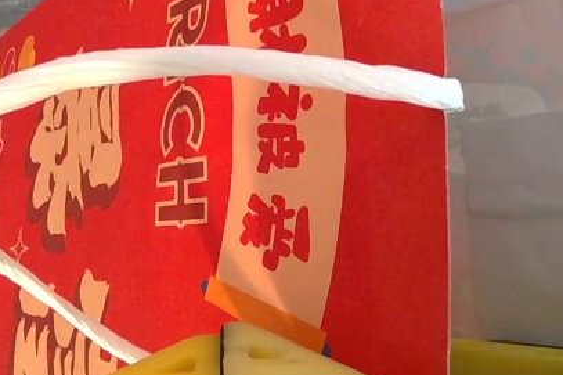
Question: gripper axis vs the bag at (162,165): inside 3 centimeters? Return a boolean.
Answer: true

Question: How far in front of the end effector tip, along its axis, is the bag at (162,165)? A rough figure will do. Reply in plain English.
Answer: The bag at (162,165): 6 centimeters.

